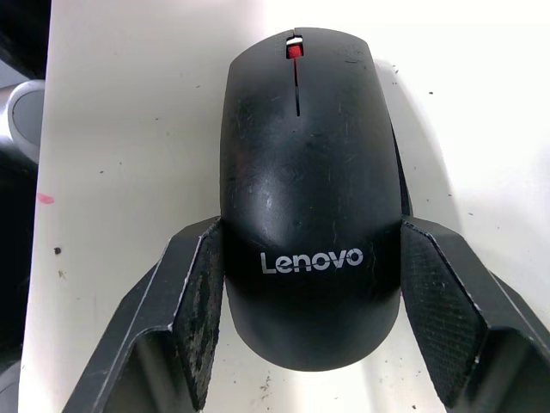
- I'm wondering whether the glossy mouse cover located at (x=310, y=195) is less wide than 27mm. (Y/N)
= N
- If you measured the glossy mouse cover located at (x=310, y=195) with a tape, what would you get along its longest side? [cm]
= 10
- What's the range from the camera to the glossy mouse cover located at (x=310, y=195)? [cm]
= 9
